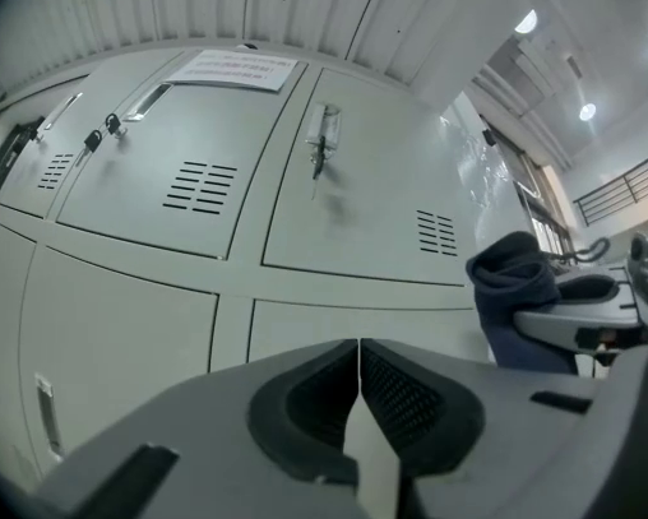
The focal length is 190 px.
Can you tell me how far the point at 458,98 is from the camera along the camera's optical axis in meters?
1.475

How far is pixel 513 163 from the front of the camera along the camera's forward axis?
7.083 feet

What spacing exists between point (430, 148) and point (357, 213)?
22.1 cm

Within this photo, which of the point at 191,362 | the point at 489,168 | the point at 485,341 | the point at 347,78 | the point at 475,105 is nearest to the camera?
the point at 191,362

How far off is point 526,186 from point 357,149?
12.988 feet

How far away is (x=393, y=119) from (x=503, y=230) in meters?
0.388

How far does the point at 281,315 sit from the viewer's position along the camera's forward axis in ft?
0.539

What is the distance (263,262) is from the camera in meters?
0.173

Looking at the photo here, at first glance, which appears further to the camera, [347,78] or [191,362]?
[347,78]

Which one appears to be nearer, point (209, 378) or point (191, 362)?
point (209, 378)

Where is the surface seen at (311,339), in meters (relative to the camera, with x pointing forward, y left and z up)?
(0.164, 0.011, -0.070)

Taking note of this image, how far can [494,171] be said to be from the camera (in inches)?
17.08

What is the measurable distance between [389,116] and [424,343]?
1.189 ft

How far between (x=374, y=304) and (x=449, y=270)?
0.117m

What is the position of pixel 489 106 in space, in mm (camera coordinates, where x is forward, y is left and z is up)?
(2017, -2844, 2707)

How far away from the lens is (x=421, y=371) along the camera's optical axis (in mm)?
64

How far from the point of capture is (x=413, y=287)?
0.645 ft

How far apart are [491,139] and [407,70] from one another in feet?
3.790

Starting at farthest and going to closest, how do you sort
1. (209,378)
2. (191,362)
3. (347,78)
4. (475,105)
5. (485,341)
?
(475,105), (347,78), (485,341), (191,362), (209,378)

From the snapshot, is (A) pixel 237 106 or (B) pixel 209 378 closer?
(B) pixel 209 378

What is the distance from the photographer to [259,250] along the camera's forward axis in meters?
0.175

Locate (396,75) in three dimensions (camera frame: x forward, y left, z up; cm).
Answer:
(93.1, -45.6, 127.6)

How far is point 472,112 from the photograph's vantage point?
1442 mm
